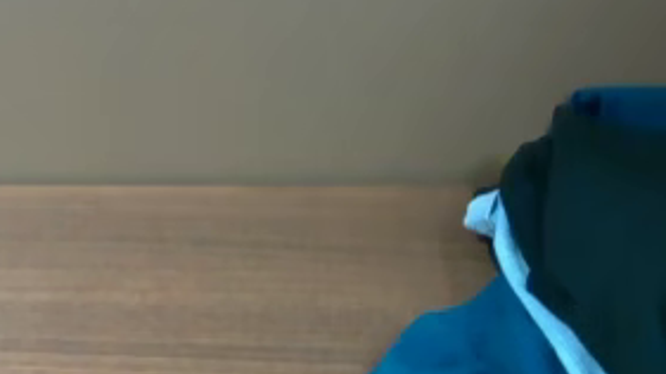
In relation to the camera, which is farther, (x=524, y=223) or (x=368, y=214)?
(x=368, y=214)

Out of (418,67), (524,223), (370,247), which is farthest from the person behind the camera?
(418,67)

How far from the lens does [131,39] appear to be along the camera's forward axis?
57.1 cm

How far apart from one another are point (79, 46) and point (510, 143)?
35.0 centimetres

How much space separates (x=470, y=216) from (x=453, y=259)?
0.04m

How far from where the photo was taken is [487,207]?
548mm

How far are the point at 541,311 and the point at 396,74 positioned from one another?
26.0 cm

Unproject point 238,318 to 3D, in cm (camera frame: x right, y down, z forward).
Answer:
(-5.8, 7.9, 45.6)

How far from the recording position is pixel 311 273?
1.669ft

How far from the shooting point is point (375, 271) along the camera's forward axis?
20.37 inches

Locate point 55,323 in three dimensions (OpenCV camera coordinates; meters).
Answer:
(-0.165, 0.081, 0.436)

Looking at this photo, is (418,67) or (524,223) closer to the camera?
(524,223)

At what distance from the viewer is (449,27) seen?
1.960ft

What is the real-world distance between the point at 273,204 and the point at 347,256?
0.10m

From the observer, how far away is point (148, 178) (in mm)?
625

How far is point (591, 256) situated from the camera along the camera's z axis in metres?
0.40

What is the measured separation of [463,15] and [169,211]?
0.868 ft

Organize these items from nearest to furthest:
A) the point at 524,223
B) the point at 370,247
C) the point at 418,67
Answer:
the point at 524,223 < the point at 370,247 < the point at 418,67

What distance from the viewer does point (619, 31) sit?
2.015ft

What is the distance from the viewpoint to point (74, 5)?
554mm

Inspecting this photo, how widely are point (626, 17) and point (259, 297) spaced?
349 mm

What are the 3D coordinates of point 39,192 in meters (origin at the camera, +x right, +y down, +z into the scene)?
(-0.241, 0.005, 0.603)
